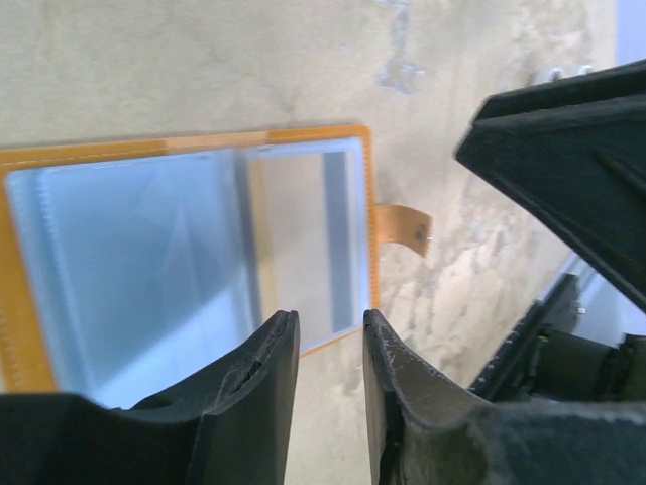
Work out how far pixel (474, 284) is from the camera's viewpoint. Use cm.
31.7 cm
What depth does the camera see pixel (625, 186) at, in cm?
10.5 cm
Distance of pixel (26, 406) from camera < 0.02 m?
no
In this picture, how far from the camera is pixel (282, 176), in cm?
18.8 cm
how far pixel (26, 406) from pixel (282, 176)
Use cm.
16.0 cm
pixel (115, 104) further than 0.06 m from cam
yes
